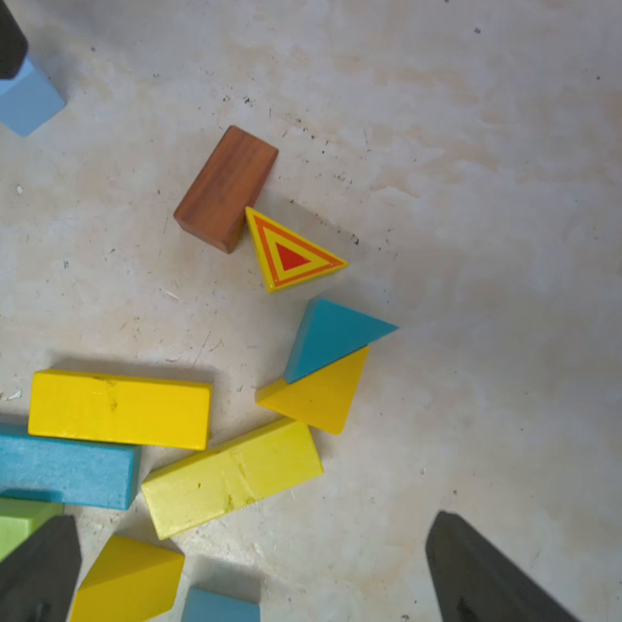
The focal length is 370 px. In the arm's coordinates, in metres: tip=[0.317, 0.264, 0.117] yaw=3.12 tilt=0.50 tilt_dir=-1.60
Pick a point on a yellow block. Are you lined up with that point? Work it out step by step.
Yellow block: at (269, 460)
Spot straight below the gripper: (258, 426)
Error right in the image: about 0.006 m
Error up in the image: about -0.014 m
Image right, in the arm's axes = (cos(yaw), sin(yaw)) = (cos(3.12), sin(3.12)) = (-1.000, 0.022)
Image up, in the arm's axes = (-sin(yaw), cos(yaw)) = (-0.022, -1.000)
Move = error right * image right + error up * image up = 0.006 * (-1.000, 0.022) + (-0.014) * (-0.022, -1.000) = (-0.006, 0.014) m
New position = tip + move = (0.317, 0.264) + (-0.006, 0.014) = (0.311, 0.278) m
Length of the move = sqrt((-0.006)^2 + 0.014^2) = 0.015 m
Lined up (within 0.02 m)? 0.015 < 0.02, so yes
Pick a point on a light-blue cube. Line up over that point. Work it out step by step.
Light-blue cube: at (23, 100)
Spot straight below the gripper: (258, 426)
Error right in the image: about -0.118 m
Error up in the image: about 0.152 m
Image right, in the arm's axes = (cos(yaw), sin(yaw)) = (cos(3.12), sin(3.12)) = (-1.000, 0.022)
Image up, in the arm's axes = (-sin(yaw), cos(yaw)) = (-0.022, -1.000)
Move = error right * image right + error up * image up = -0.118 * (-1.000, 0.022) + 0.152 * (-0.022, -1.000) = (0.115, -0.155) m
New position = tip + move = (0.317, 0.264) + (0.115, -0.155) = (0.432, 0.109) m
Length of the move = sqrt(0.115^2 + (-0.155)^2) = 0.193 m
Lined up to begin with (within 0.02 m)? 0.193 >= 0.02, so no
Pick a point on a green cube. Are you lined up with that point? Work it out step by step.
Green cube: at (5, 519)
Spot straight below the gripper: (258, 426)
Error right in the image: about -0.116 m
Error up in the image: about -0.036 m
Image right, in the arm's axes = (cos(yaw), sin(yaw)) = (cos(3.12), sin(3.12)) = (-1.000, 0.022)
Image up, in the arm's axes = (-sin(yaw), cos(yaw)) = (-0.022, -1.000)
Move = error right * image right + error up * image up = -0.116 * (-1.000, 0.022) + (-0.036) * (-0.022, -1.000) = (0.117, 0.033) m
New position = tip + move = (0.317, 0.264) + (0.117, 0.033) = (0.434, 0.297) m
Length of the move = sqrt(0.117^2 + 0.033^2) = 0.122 m
Lined up (within 0.02 m)? 0.122 >= 0.02, so no
